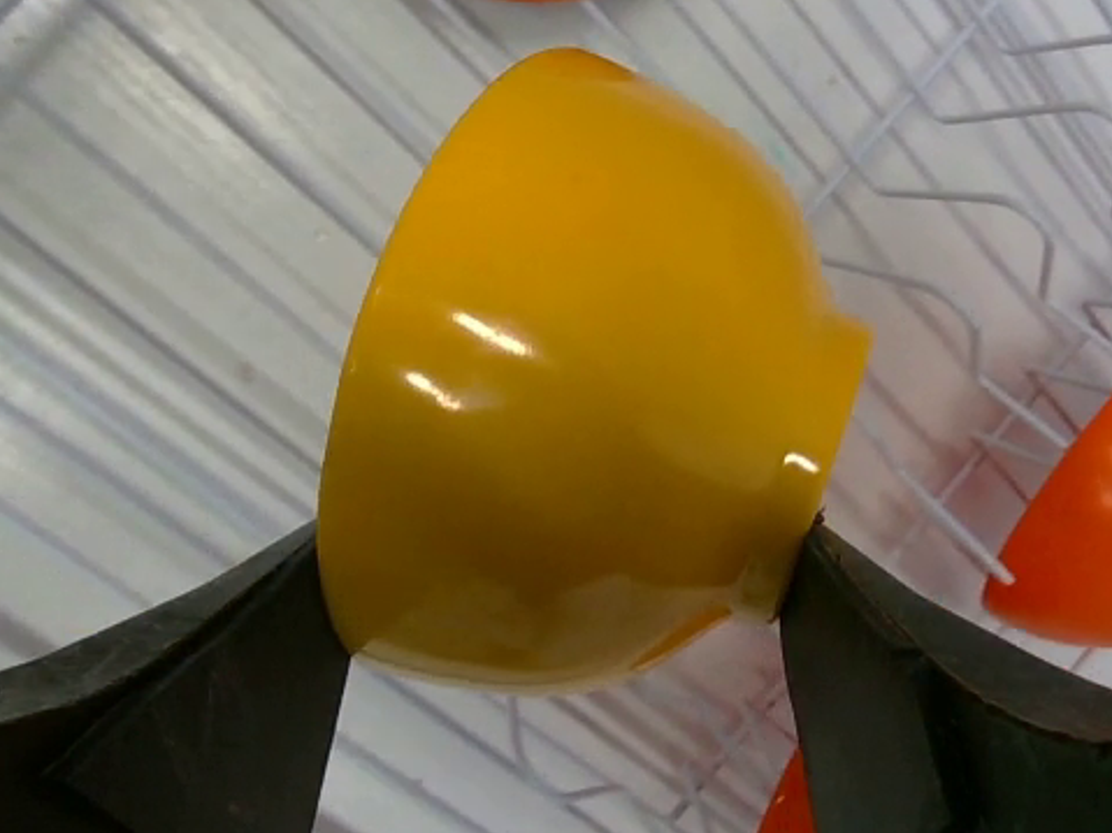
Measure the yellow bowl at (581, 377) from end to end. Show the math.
Physical size ≈ 8.9 cm
Endpoints: (495, 684), (692, 107)
Apparent size = √((692 - 495)² + (684 - 107)²) = 610 px
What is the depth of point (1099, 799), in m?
0.052
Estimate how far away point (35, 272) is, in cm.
24.7
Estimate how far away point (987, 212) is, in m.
0.325
